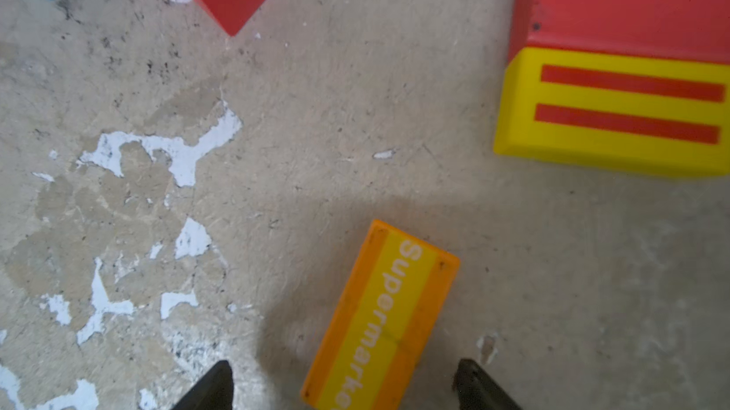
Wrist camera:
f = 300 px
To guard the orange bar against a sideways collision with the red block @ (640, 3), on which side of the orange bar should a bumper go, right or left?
right
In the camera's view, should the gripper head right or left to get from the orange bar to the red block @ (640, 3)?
right
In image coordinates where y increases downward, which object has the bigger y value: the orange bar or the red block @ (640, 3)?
the orange bar
